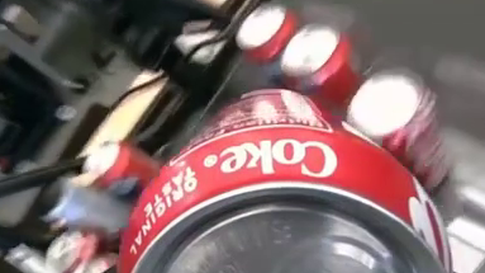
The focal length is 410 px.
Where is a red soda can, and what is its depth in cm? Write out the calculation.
Pixel: (122, 170)
Edges: (112, 191), (130, 146)
Span in the image = sqrt((130 - 112)**2 + (191 - 146)**2) = 48 px
Real span ~ 6.4 cm
Depth = focal length * real span / span in the image = 410 * 6.4 / 48 = 54.7 cm
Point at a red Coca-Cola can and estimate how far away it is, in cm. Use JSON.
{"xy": [391, 108], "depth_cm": 32.8}
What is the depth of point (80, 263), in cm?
48.7
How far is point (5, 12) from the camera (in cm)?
276.4
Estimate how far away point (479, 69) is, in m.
0.43
